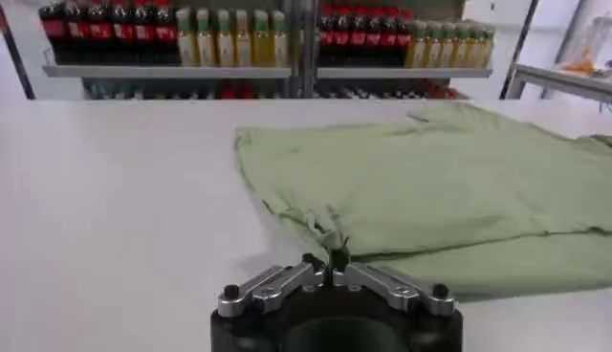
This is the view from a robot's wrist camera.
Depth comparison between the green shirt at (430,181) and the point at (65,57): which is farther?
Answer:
The point at (65,57).
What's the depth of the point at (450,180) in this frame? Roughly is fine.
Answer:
0.37m.
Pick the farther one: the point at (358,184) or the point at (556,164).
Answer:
The point at (556,164).
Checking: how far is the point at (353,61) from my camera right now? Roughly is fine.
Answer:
1.38m.
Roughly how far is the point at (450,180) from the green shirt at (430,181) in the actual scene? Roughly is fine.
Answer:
0.03m.
